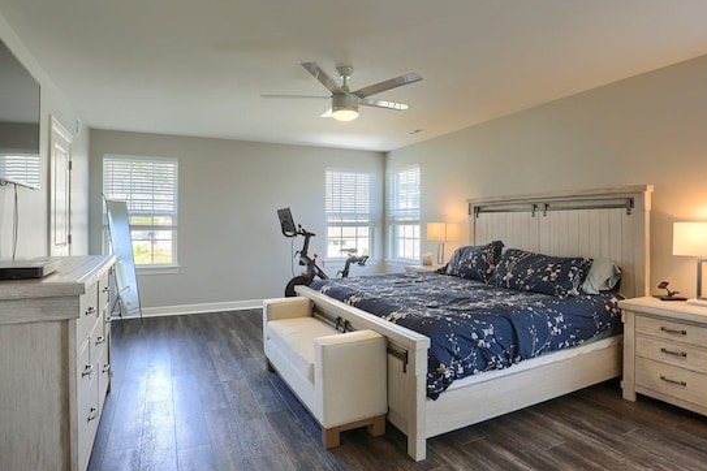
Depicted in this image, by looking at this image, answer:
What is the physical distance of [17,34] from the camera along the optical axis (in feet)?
9.11

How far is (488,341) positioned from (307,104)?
2.90 meters

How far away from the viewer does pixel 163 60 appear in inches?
125

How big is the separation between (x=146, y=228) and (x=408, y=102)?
13.0ft

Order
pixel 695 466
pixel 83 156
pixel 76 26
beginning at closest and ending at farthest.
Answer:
pixel 695 466
pixel 76 26
pixel 83 156

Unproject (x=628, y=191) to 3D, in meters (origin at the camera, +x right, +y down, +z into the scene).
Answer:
(2.32, -0.37, 3.44)

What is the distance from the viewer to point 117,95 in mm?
4050

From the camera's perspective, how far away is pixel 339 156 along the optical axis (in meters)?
6.84

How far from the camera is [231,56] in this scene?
3065mm

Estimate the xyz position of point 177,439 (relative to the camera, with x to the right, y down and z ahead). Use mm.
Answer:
(-1069, 1240, 2582)

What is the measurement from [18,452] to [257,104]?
3.43 m

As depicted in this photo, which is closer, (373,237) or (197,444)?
(197,444)

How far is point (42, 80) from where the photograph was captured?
11.1ft

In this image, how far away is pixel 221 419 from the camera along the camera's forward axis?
2.81 m

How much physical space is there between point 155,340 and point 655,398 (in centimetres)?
467

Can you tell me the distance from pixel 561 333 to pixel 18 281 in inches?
122

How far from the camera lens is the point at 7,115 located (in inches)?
88.4

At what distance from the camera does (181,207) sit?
589cm

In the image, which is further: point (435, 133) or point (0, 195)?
point (435, 133)

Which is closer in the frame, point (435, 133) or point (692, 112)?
point (692, 112)

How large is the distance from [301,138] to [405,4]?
150 inches

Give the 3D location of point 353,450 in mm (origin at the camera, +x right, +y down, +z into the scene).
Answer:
(2, 1248, 2430)

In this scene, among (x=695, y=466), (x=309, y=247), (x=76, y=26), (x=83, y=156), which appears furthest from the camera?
(x=309, y=247)
